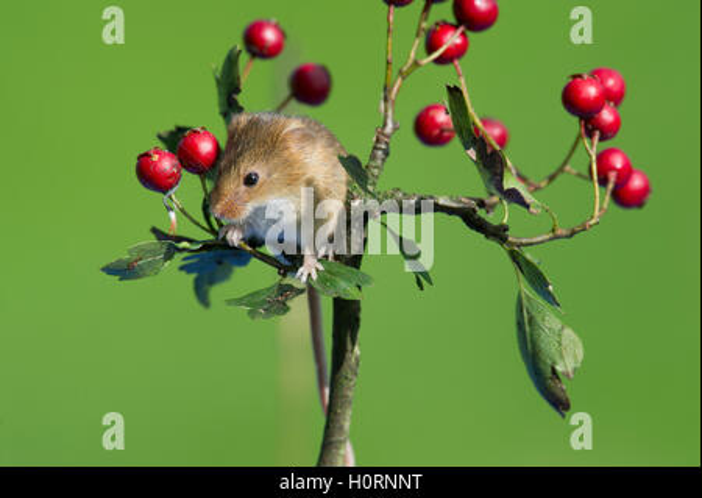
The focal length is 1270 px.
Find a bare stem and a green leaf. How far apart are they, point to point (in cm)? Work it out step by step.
Bare stem: pixel (342, 380), depth: about 29.1 cm
Green leaf: pixel (546, 348), depth: about 26.8 cm
Difference across the image: about 4.4 cm
Depth difference = 29.1 - 26.8 = 2.3 cm
Straight-line distance = sqrt(difference across the image^2 + depth difference^2) = sqrt(4.4^2 + 2.3^2) = 5.0 cm
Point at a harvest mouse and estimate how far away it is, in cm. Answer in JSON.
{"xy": [280, 180], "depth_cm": 33.2}
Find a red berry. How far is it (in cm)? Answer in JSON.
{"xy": [158, 170], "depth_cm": 26.8}
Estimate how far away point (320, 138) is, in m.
0.339
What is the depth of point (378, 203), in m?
0.270
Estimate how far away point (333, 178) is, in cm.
33.3
